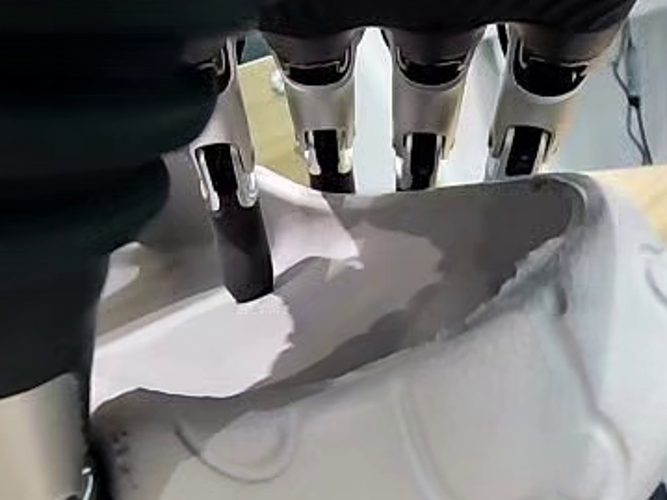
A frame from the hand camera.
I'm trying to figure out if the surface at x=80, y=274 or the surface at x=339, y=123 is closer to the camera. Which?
The surface at x=80, y=274.
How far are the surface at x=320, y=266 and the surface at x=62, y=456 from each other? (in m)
0.101 m.
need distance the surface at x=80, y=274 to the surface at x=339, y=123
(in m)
0.098 m.
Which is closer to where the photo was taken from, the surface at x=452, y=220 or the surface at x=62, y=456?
The surface at x=62, y=456.
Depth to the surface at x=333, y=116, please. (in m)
0.151 m.
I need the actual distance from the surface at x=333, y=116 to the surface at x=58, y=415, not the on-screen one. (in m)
0.101 m.
